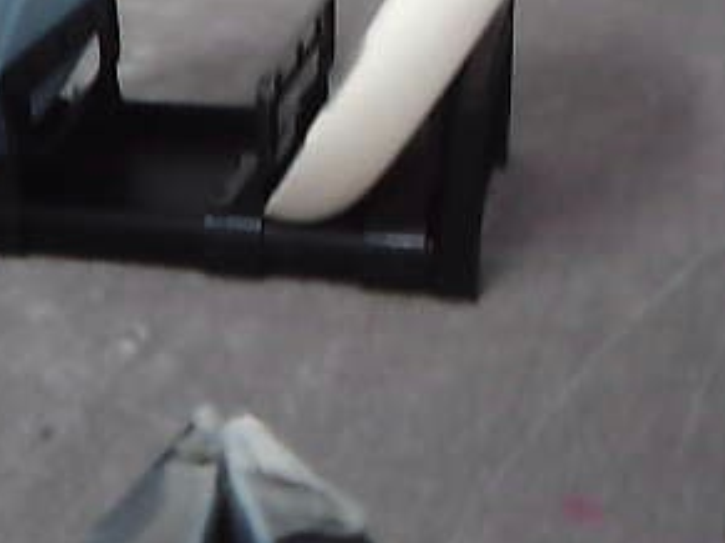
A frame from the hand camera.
Which is more close to camera, point (61, 175) or point (178, 524)?
[1] point (178, 524)
[2] point (61, 175)
=> 1
From the camera, how far is point (477, 325)?
[1] 39.7 cm
[2] 18.6 cm
=> 1
Of point (73, 203) and point (210, 407), which is a longer way from the camera?
[1] point (73, 203)
[2] point (210, 407)
=> 1
